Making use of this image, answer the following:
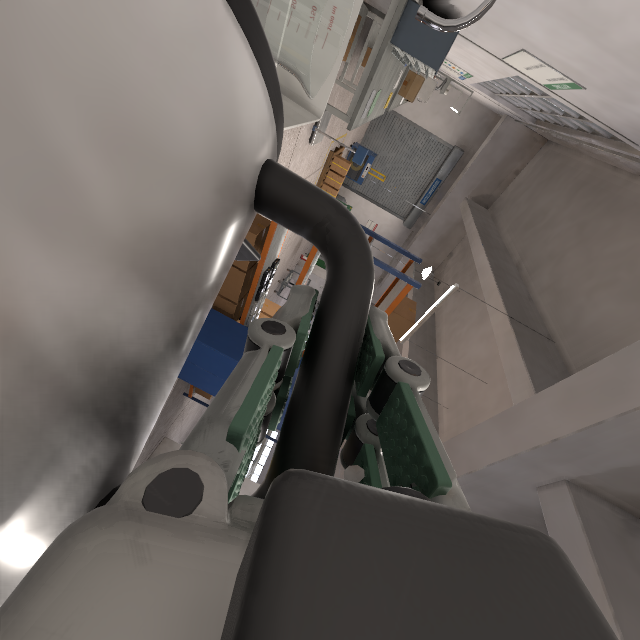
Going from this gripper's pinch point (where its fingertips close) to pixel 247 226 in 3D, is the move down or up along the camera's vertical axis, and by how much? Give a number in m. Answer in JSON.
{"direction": "up", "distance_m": 0.061}

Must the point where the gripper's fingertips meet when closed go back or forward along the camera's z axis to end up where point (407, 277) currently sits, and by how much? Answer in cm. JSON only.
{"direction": "forward", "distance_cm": 220.2}

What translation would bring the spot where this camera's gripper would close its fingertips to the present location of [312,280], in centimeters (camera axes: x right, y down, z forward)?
(-27.7, -146.5, 1025.6)

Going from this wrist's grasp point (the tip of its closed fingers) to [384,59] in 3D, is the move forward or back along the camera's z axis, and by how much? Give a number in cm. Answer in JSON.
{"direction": "forward", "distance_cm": 176.8}

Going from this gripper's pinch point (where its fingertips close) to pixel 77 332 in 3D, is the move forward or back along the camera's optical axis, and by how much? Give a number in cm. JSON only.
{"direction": "back", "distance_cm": 6.8}

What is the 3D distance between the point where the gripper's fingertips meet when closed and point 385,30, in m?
2.424

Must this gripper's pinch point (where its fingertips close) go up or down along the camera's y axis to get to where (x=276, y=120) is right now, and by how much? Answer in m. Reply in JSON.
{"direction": "up", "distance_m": 0.105}

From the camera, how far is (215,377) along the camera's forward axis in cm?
317.5

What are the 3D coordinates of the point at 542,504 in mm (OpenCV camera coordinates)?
(1658, 1375, 2114)

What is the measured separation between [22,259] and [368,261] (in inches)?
4.13

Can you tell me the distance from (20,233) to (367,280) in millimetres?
102

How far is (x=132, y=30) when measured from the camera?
0.227ft

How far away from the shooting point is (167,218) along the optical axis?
3.21 inches

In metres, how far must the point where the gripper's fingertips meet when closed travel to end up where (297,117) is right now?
1.104

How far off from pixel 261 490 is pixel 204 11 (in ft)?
0.490

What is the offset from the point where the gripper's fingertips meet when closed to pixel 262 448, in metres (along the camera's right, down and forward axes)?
(-1.498, 3.327, 7.247)

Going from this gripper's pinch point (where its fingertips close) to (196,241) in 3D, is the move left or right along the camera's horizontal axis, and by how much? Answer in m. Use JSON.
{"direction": "left", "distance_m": 0.043}

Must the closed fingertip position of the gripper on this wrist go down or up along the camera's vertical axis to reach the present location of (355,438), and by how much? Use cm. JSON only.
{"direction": "down", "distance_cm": 2.8}

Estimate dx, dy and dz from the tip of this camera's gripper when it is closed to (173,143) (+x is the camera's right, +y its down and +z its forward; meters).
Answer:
(-0.043, -0.067, -0.056)

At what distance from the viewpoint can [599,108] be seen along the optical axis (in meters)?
1.854
